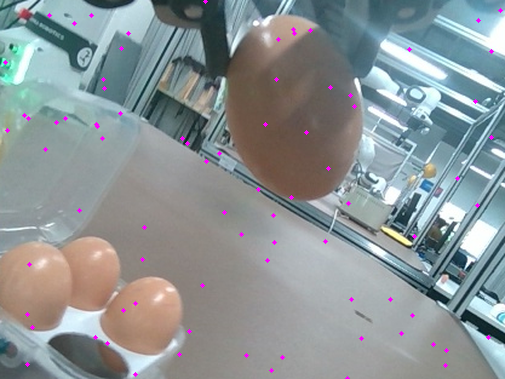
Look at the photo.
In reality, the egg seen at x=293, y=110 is 0.04 m wide.
